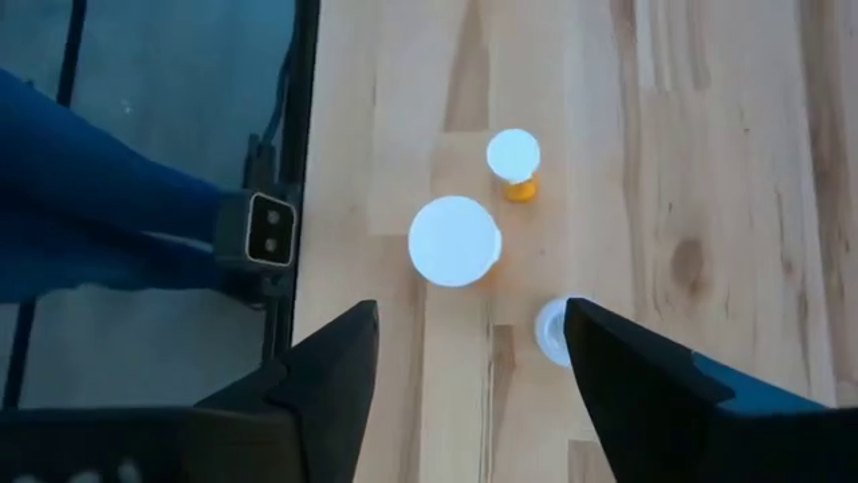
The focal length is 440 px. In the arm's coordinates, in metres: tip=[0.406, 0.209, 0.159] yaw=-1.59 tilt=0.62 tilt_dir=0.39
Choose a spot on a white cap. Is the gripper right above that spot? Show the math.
White cap: at (453, 234)
Where the gripper would land: (526, 325)
Offset right in the image ~ -0.028 m
Offset up in the image ~ 0.042 m
Image right, in the arm's axes = (cos(yaw), sin(yaw)) = (cos(-1.59), sin(-1.59)) = (-0.019, -1.000)
Image up, in the arm's axes = (-sin(yaw), cos(yaw)) = (1.000, -0.019)
Move = offset right * image right + offset up * image up = -0.028 * (-0.019, -1.000) + 0.042 * (1.000, -0.019) = (0.043, 0.027) m
New position = tip + move = (0.406, 0.209) + (0.043, 0.027) = (0.449, 0.236) m
Length of the move = sqrt(0.043**2 + 0.027**2) = 0.051 m
Lined up (within 0.02 m)? 0.051 >= 0.02, so no
